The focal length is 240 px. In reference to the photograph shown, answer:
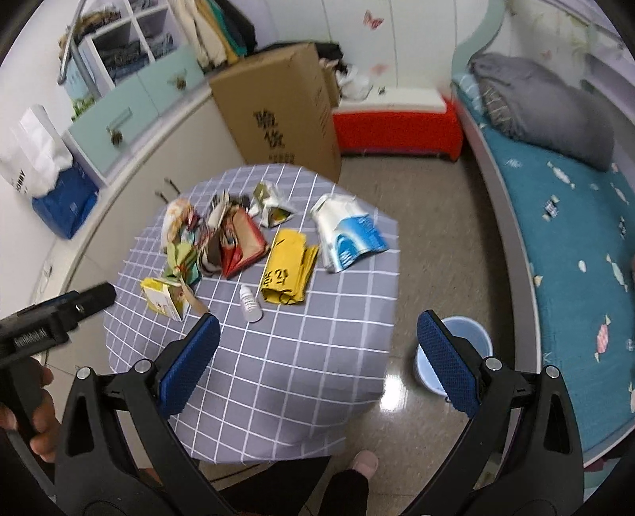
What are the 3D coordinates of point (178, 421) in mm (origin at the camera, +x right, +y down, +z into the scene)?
(-201, 252, 237)

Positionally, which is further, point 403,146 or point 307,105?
point 403,146

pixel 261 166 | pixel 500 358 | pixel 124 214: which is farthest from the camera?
pixel 500 358

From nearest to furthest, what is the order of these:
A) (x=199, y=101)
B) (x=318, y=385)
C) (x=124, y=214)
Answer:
(x=318, y=385)
(x=124, y=214)
(x=199, y=101)

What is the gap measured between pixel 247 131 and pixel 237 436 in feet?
3.928

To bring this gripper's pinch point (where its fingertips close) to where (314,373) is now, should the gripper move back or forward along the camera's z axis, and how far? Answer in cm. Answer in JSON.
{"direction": "forward", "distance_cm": 12.6}

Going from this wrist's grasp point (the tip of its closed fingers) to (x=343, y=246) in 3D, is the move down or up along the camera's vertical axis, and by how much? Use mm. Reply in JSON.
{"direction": "up", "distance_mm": 34}

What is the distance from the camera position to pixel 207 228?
330 mm

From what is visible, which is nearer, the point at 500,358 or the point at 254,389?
the point at 254,389

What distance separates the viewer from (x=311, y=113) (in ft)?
3.151

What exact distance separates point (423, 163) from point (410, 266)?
2.459 ft

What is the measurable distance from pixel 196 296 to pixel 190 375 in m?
0.317

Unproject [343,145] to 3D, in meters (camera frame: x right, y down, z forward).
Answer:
(0.149, -0.620, 1.433)

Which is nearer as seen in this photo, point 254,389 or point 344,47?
point 254,389

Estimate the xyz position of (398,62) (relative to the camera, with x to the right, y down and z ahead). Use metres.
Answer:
(0.497, -1.159, 1.176)

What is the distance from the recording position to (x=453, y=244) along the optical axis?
1055 mm

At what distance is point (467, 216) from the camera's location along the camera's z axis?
1116 mm

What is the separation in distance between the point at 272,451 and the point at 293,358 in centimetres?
12.6

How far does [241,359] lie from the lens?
281 mm

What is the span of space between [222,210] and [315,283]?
0.179 meters

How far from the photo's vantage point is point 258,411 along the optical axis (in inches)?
9.38

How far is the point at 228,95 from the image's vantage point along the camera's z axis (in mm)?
902

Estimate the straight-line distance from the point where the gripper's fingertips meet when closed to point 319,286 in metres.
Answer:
0.189

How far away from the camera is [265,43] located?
3.713 feet

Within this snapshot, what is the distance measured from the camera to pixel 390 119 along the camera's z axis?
3.987ft

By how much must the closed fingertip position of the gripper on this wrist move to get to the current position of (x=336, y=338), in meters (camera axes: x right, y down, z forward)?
(0.019, 0.074, 0.145)

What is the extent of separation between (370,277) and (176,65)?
47.20 inches
